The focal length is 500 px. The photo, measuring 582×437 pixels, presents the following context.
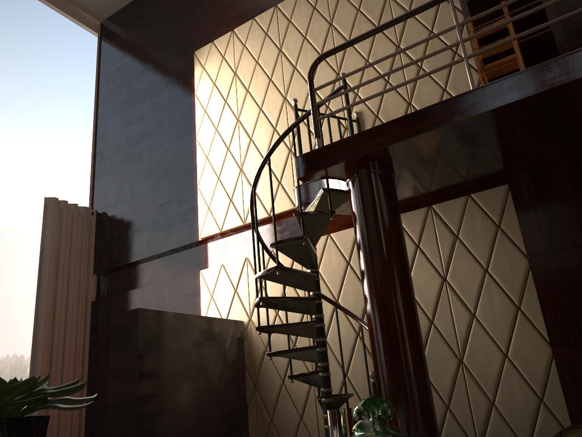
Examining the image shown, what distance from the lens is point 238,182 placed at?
201 inches

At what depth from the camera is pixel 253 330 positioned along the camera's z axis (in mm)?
4565

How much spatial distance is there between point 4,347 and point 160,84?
3574 millimetres

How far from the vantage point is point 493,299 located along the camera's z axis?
3.51m

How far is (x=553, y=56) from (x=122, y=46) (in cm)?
551

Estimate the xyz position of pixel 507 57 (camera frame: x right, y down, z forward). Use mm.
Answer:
(1449, -1073, 3368)

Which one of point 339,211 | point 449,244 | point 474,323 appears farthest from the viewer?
point 339,211

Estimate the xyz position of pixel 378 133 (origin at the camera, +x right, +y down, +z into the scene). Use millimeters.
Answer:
(542, -527, 3129)

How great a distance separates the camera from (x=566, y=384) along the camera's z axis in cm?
314

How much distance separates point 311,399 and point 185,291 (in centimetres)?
182

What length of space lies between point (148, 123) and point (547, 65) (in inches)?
187

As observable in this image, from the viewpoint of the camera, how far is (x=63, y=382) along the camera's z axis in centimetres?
543

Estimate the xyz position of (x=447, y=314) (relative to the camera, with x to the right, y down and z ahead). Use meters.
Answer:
(1.13, 0.70, 3.66)

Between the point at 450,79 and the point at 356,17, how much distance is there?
49.5 inches

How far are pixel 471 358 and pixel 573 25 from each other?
90.2 inches

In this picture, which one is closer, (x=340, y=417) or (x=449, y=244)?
(x=340, y=417)

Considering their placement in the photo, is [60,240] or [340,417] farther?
[60,240]

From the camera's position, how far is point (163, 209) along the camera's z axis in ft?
18.6

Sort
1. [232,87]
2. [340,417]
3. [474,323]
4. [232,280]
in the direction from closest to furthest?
[340,417], [474,323], [232,280], [232,87]

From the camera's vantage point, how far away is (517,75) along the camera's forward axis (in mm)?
2735

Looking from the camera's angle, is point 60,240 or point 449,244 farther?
point 60,240

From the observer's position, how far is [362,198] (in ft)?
10.5

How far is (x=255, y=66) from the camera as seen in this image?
540cm
